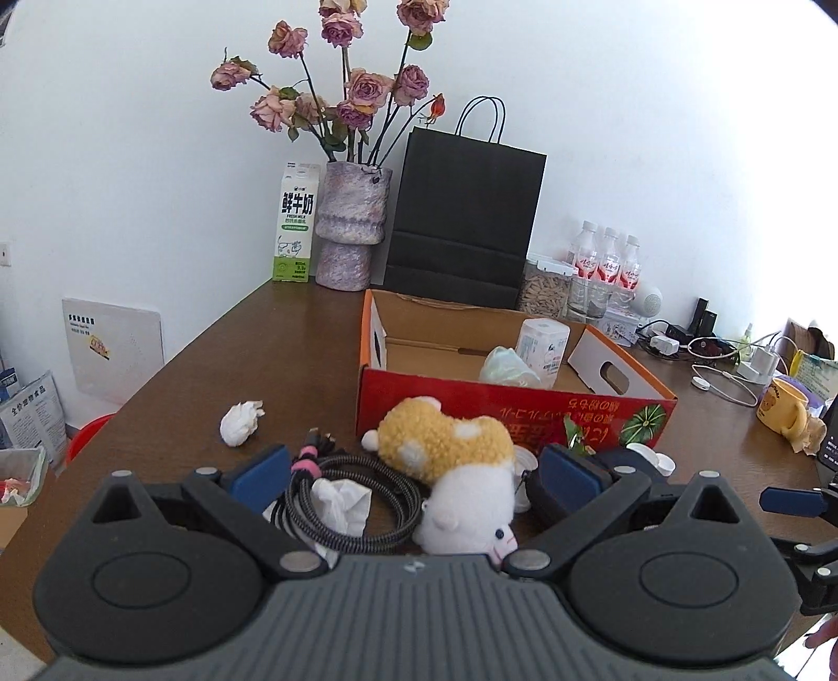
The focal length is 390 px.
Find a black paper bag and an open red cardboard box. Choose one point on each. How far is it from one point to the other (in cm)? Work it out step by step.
Black paper bag: at (464, 220), depth: about 67.2 cm
Open red cardboard box: at (514, 414), depth: about 32.3 cm
Offset across the image: about 28.7 cm
Depth offset = 67.2 - 32.3 = 34.9 cm
Distance = sqrt(offset across the image^2 + depth offset^2) = sqrt(28.7^2 + 34.9^2) = 45.2 cm
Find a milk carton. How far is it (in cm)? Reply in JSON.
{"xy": [296, 223], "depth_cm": 68.2}
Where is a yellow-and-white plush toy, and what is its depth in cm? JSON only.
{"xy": [461, 472], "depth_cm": 24.3}
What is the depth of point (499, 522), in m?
0.216
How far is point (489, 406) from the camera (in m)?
0.317
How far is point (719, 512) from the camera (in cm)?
6.7
